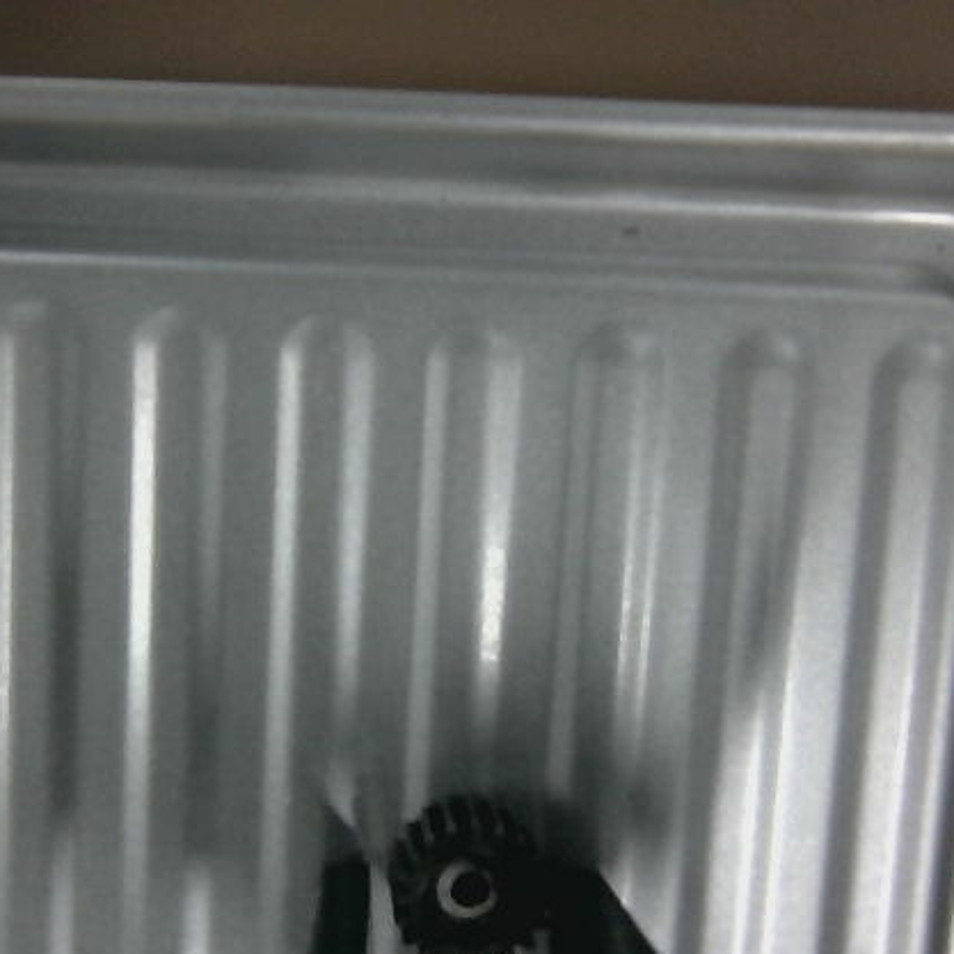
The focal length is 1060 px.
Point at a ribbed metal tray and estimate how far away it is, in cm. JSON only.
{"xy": [163, 470], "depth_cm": 14.5}
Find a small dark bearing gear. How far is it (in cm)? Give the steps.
Pixel: (463, 859)
Edges: (391, 894), (538, 873)
Size in the image = sqrt((538 - 391)**2 + (894 - 873)**2) = 148 px
Actual size ~ 2.1 cm
Distance from the camera = focal length * actual size / size in the image = 1060 * 2.1 / 148 = 15.0 cm
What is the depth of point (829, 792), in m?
0.148
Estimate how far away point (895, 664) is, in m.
0.146
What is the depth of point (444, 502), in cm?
14.5
